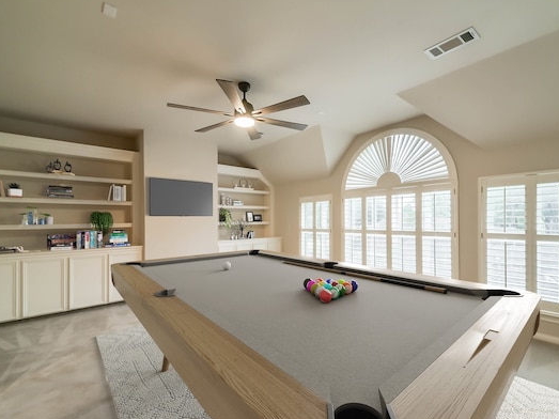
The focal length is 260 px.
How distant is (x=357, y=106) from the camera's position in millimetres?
3175

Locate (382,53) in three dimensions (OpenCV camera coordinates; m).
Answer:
(0.83, -1.26, 2.15)

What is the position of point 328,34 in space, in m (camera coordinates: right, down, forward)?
(0.36, -1.26, 1.92)

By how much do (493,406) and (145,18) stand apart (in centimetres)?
256

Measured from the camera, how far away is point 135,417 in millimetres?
1641

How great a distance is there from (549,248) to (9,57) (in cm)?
519

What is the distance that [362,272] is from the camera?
193cm

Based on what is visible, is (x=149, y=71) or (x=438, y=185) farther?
(x=438, y=185)

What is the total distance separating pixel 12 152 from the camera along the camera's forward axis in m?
3.45

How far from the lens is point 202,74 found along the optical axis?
243 cm

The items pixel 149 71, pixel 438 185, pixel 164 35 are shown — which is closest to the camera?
pixel 164 35

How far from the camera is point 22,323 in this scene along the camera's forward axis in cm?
314

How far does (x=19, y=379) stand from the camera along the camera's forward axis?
2038 millimetres

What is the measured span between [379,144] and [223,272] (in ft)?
10.2

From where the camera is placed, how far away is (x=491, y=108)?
2590 millimetres

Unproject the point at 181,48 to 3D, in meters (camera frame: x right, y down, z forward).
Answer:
(-0.77, -1.26, 2.08)

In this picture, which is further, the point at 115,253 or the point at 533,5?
the point at 115,253

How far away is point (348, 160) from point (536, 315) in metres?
3.43

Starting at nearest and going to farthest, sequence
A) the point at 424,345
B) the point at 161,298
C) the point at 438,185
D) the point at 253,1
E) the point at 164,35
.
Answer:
the point at 424,345, the point at 161,298, the point at 253,1, the point at 164,35, the point at 438,185

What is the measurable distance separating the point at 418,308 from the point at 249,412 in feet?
3.30

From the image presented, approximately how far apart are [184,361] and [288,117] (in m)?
3.20

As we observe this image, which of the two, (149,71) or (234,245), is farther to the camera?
(234,245)

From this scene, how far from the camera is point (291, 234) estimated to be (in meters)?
5.54
